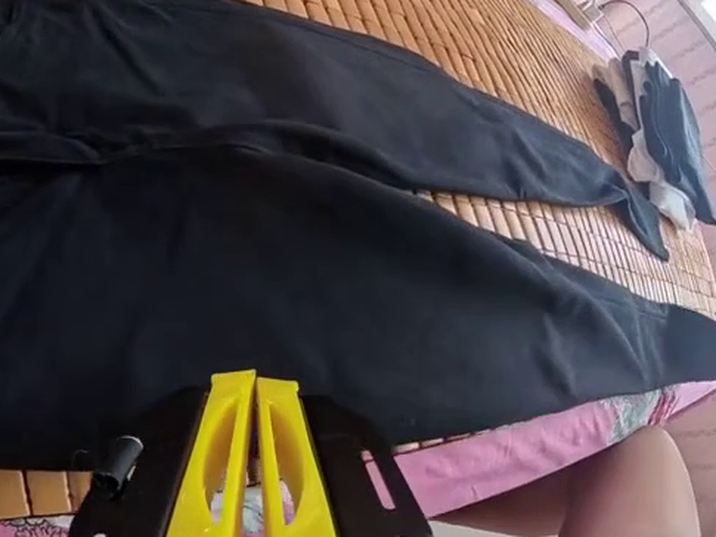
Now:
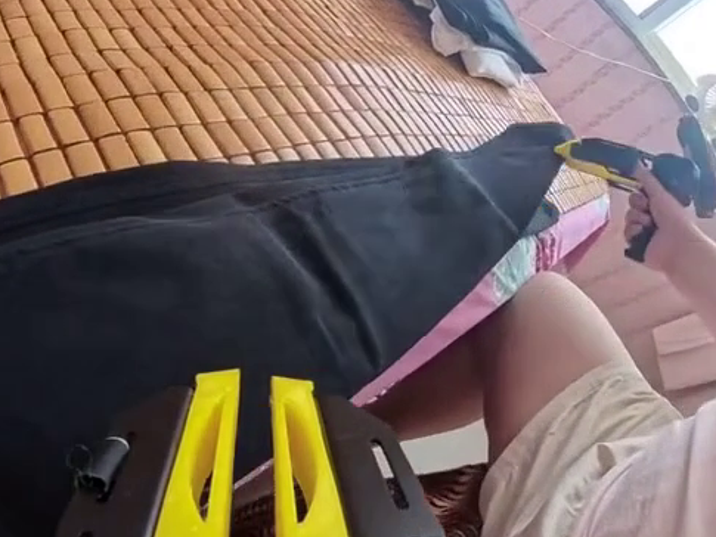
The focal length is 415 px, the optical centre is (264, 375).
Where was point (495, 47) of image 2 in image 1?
[681, 189]
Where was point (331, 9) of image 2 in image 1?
[550, 103]
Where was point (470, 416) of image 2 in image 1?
[542, 532]
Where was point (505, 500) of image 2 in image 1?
out of view
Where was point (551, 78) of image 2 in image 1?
out of view
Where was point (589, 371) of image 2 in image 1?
out of view
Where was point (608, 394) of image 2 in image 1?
out of view
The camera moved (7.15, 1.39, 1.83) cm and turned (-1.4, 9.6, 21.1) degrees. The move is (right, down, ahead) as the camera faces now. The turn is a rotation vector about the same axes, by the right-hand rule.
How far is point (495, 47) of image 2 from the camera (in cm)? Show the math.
Same point in image 1: (681, 189)
Lens distortion: too large to triangulate
Depth ≈ 54.4 cm
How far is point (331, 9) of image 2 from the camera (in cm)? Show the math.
Same point in image 1: (550, 103)
Lens distortion: too large to triangulate
Depth ≈ 47.0 cm
